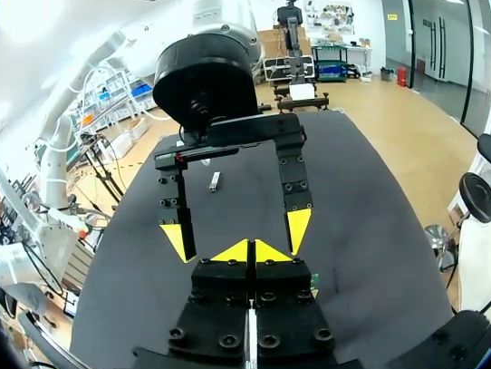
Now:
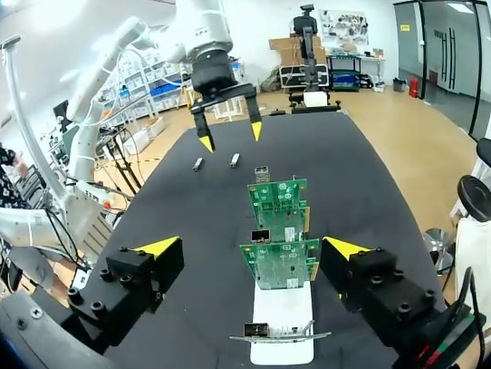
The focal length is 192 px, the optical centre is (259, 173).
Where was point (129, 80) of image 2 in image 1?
[110, 81]
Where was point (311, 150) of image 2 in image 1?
[308, 164]
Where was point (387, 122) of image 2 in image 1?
[377, 113]
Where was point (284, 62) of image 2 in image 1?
[267, 54]
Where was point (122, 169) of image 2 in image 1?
[103, 178]
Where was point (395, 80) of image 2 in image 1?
[382, 69]
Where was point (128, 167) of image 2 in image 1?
[108, 176]
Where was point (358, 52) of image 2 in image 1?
[344, 42]
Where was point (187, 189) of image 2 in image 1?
[160, 222]
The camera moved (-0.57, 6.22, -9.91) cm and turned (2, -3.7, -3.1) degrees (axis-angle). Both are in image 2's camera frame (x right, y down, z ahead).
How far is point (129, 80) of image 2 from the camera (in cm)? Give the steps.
Match in image 1: (110, 81)
Lens distortion: too large to triangulate
Estimated depth ~ 362.8 cm
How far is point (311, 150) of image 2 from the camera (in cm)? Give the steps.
Match in image 1: (308, 164)
Lens distortion: small
With the camera's turn undone = (308, 164) rotated by (-2, 3.7, 3.1) degrees = (322, 174)
Shift in y = 174 - 150 = 24 px
Pixels from centre = 174 - 173 = 1 px
Depth = (focal length * move down - pixels from centre * move ahead) / shift = (192 * 6.22 - 1 * (-9.91)) / 24 = (1194.24 - (-9.91)) / 24 = 1204.15 / 24 = 50.2 cm
